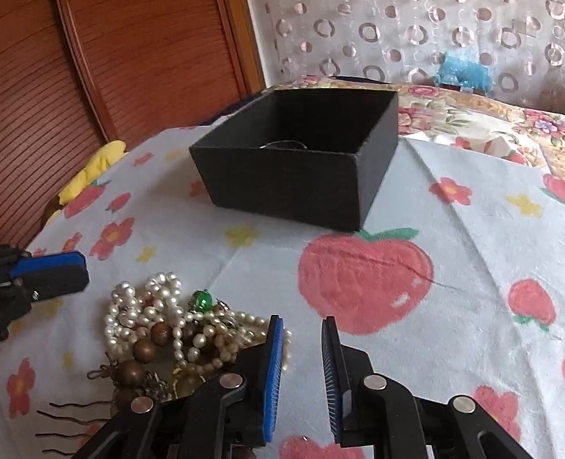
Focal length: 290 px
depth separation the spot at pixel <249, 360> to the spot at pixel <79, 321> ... 89 mm.
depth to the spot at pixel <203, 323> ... 136 mm.
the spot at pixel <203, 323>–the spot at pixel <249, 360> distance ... 56 mm.
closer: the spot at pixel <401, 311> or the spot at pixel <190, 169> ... The spot at pixel <401, 311>.
